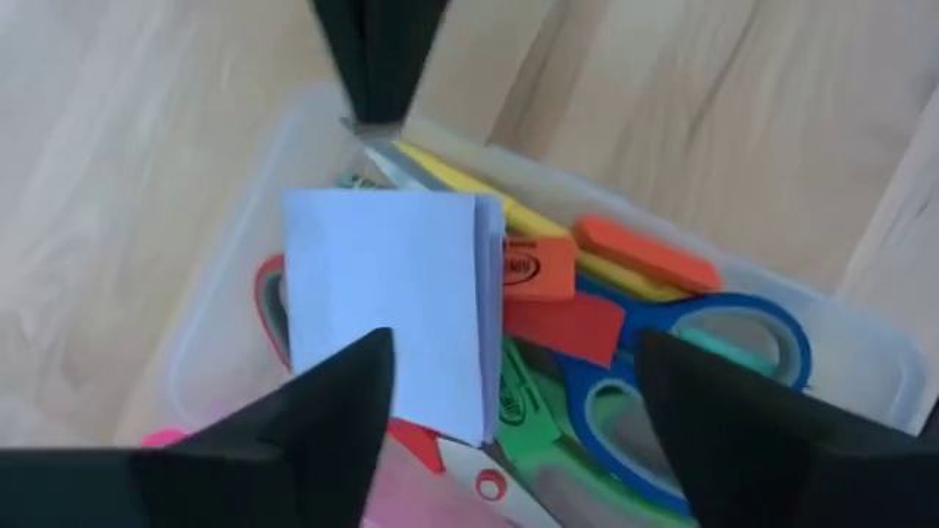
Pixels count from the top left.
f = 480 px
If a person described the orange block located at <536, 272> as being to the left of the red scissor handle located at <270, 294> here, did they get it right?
no
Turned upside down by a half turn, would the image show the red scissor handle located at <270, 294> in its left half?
no
